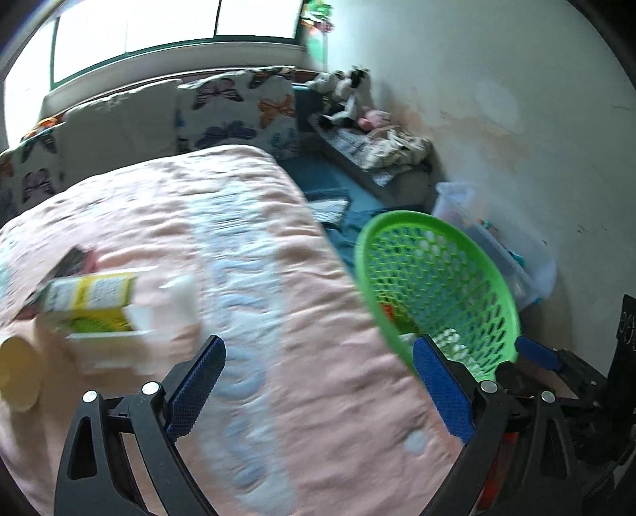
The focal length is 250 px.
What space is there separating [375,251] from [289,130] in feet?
3.180

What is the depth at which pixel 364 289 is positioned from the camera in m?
0.235

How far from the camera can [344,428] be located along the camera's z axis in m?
0.158

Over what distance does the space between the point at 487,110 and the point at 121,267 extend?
1.088 metres

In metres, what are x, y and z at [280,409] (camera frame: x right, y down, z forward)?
(-0.028, 0.105, 0.162)

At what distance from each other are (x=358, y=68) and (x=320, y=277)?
1187 mm

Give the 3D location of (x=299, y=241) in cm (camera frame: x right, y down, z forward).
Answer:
(-2.1, -3.3, 27.6)

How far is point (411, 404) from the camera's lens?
0.174 metres

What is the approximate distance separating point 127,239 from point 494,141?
1045mm

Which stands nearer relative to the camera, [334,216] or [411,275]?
[411,275]

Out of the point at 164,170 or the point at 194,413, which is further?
the point at 164,170

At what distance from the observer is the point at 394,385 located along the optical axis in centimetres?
18.5

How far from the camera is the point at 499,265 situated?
1.651 feet

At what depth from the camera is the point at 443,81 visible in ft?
2.226

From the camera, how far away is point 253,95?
0.843m

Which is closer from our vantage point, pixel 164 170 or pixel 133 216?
pixel 133 216

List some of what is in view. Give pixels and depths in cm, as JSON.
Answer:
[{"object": "pink bedspread", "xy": [247, 278], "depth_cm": 23.6}]

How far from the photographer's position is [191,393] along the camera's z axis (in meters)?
0.073
